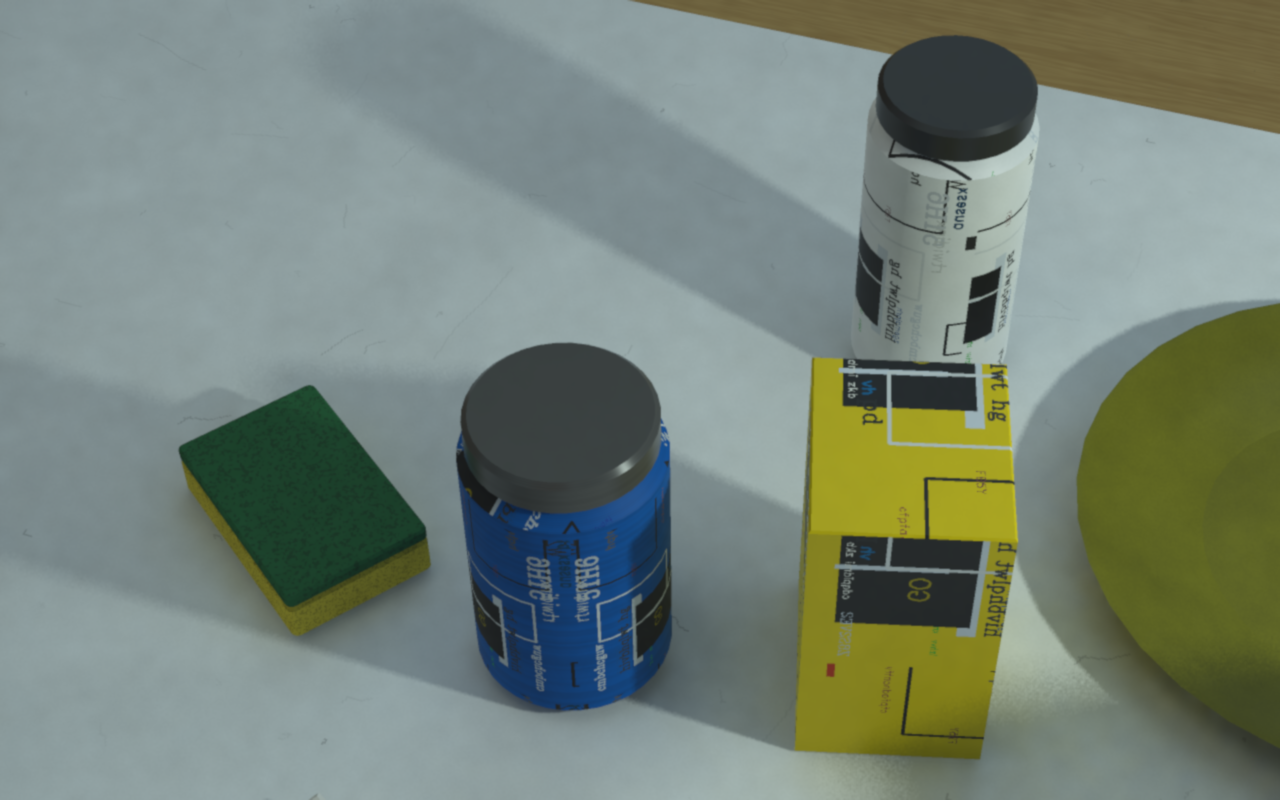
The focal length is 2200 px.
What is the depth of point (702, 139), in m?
1.005
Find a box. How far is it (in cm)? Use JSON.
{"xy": [903, 556], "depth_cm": 69.5}
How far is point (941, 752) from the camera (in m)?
0.774
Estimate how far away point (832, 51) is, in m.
1.046
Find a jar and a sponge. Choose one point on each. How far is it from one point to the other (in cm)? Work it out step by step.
Jar: at (944, 202), depth ≈ 81.0 cm
Sponge: at (305, 509), depth ≈ 82.8 cm
Gap in the image plane ≈ 26.4 cm
Depth gap = 82.8 − 81.0 = 1.8 cm
Straight-line distance = √(gap in the image plane² + depth gap²) = √(26.4² + 1.8²) = 26.5 cm
